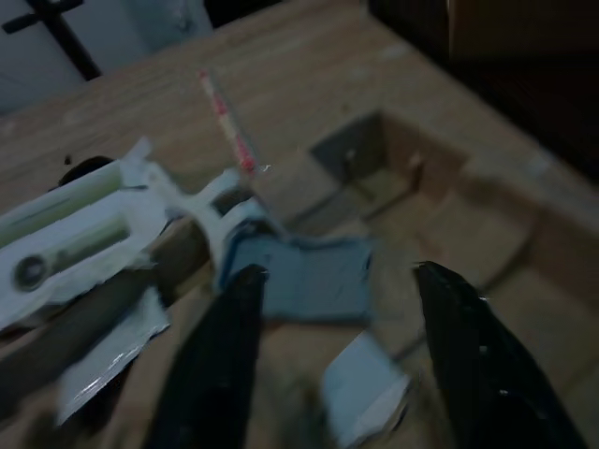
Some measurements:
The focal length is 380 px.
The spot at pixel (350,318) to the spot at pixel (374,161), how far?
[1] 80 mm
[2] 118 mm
2
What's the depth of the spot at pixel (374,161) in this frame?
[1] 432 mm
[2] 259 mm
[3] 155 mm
2
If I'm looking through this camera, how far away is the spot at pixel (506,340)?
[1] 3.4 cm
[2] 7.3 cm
2
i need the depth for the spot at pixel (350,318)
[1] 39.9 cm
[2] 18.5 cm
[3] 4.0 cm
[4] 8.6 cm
2
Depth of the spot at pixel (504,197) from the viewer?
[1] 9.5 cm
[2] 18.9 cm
2
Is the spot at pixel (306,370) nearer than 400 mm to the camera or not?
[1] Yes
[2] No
1
